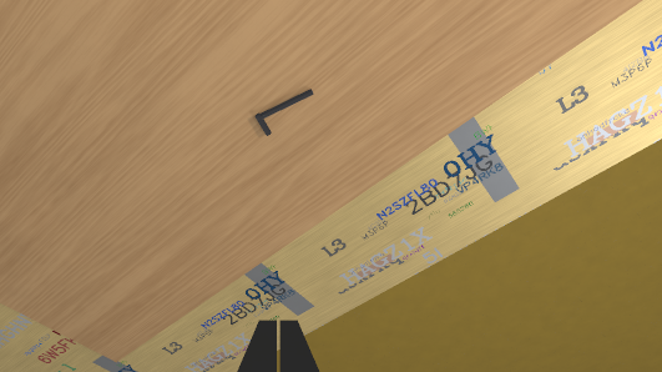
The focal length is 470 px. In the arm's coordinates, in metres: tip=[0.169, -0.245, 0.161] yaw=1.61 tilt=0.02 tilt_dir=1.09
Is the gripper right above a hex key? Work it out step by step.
Hex key: at (279, 107)
Spot straight below the gripper: (271, 78)
Gap right in the image ≈ 0.005 m
Gap up in the image ≈ -0.019 m
Image right, in the arm's axes = (cos(yaw), sin(yaw)) = (cos(1.61), sin(1.61)) = (-0.039, 0.999)
Image up, in the arm's axes = (-sin(yaw), cos(yaw)) = (-0.999, -0.039)
Move = gap right × image right + gap up × image up = 0.005 × (-0.039, 0.999) + (-0.019) × (-0.999, -0.039) = (0.019, 0.006) m
Target = tip + move = (0.169, -0.245) + (0.019, 0.006) = (0.188, -0.239) m
Distance to move = √(0.019² + 0.006²) = 0.01992 m
Lined up (within 0.02 m)? 0.01992 < 0.02, so yes
